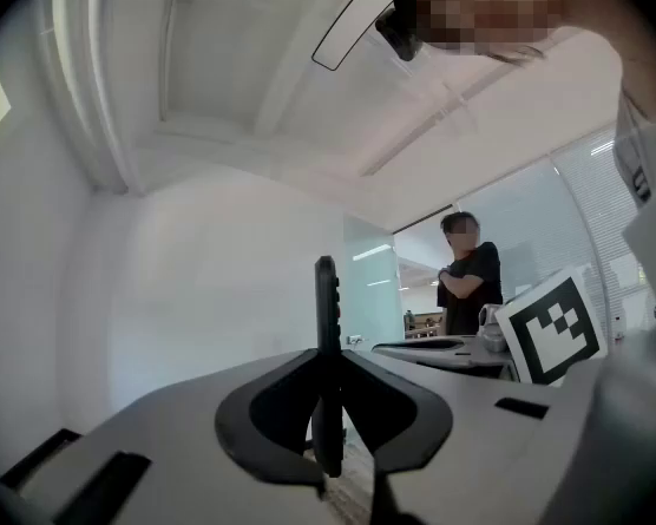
Depth order question: does pixel (x=267, y=229) come after pixel (x=326, y=186) going away from the camera? Return JSON. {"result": false}
Depth order question: does pixel (x=400, y=111) come after pixel (x=221, y=224) going away from the camera? Return JSON. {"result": true}
Depth order question: does pixel (x=372, y=158) come after pixel (x=401, y=332) going away from the camera? Return JSON. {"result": true}
Pixel (x=267, y=229) is how far from pixel (x=221, y=224)? Measure in meters. Round it. Return JSON. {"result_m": 0.4}
